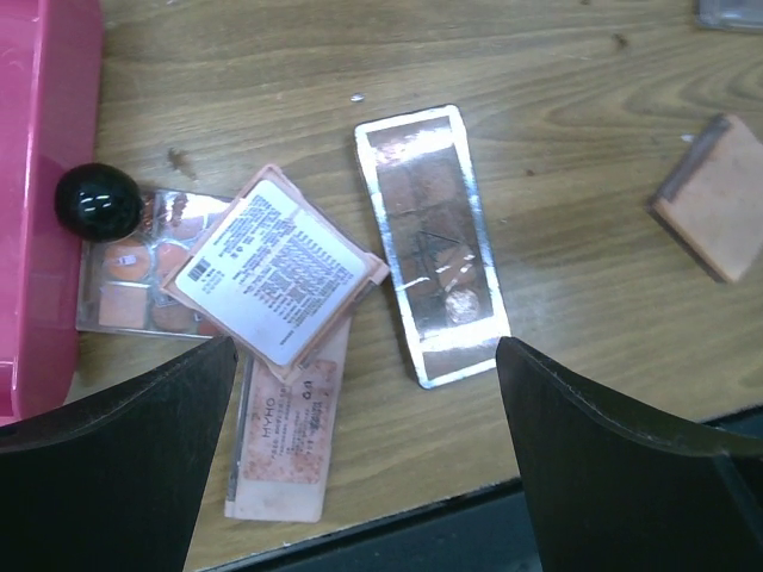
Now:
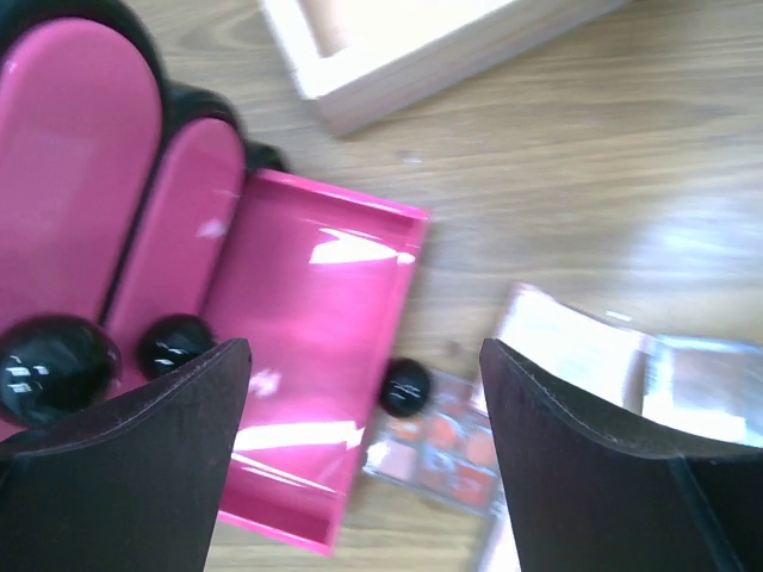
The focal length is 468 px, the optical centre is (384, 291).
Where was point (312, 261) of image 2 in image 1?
out of view
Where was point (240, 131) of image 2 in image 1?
out of view
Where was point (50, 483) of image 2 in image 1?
on the gripper
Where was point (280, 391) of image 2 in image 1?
out of view
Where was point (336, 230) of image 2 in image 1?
out of view
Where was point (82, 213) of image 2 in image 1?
out of view
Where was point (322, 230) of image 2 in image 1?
out of view
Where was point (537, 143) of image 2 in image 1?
out of view
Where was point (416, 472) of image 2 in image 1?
[151, 314]
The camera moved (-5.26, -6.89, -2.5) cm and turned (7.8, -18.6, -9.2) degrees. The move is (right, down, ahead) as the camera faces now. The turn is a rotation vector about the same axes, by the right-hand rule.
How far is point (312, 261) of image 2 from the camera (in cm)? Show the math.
Match in image 1: out of view, so can't triangulate
Depth ~ 25.8 cm
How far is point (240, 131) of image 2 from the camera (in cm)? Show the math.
Match in image 1: out of view, so can't triangulate
Depth ~ 19.4 cm
